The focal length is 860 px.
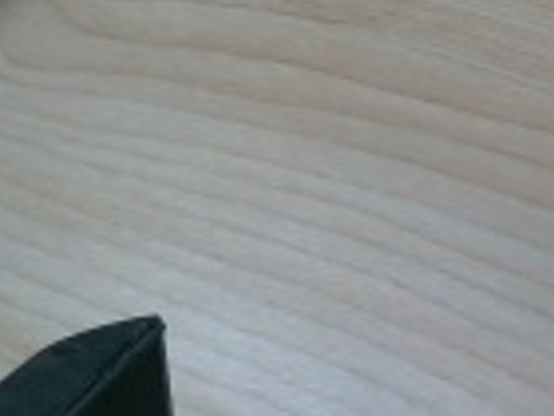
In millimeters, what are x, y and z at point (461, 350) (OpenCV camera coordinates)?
(28, 22, 131)

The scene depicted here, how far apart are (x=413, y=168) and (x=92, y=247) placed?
0.06 m

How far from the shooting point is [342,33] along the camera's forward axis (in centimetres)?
18.4

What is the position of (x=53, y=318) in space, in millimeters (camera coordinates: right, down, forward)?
(-37, 19, 159)

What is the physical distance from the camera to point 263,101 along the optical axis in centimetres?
17.8

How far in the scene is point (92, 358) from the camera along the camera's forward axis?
86mm

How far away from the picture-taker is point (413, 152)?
158 millimetres

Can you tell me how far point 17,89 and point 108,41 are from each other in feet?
0.07

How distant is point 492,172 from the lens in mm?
150

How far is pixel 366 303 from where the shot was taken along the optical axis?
0.14m

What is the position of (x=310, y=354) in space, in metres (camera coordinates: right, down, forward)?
(0.006, 0.023, 0.139)

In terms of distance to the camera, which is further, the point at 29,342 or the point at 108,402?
the point at 29,342

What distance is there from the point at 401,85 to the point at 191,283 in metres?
0.06

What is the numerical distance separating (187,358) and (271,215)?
0.098 ft

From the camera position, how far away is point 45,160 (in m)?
0.18

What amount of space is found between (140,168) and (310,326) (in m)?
0.05

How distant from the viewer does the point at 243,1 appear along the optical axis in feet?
0.65

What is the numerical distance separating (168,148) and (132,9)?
45 mm

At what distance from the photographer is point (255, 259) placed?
0.506 ft
